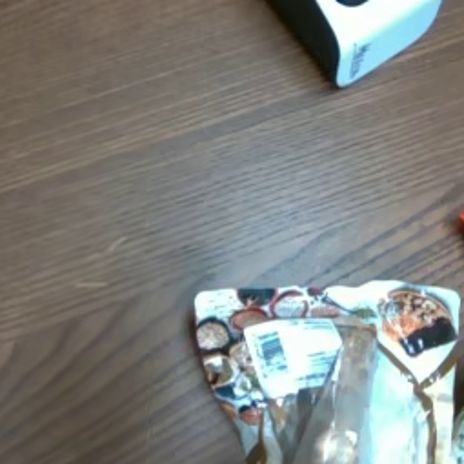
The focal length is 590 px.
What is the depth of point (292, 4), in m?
0.39
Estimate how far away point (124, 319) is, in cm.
35.2
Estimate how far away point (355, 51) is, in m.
0.36
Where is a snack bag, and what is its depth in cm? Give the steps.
Location: (328, 361)
Edges: (217, 397), (452, 397)
Size in the image = 452 - 217 = 235 px
Physical size: about 13.1 cm
Depth = focal length * physical size / size in the image = 590 * 13.1 / 235 = 32.9 cm
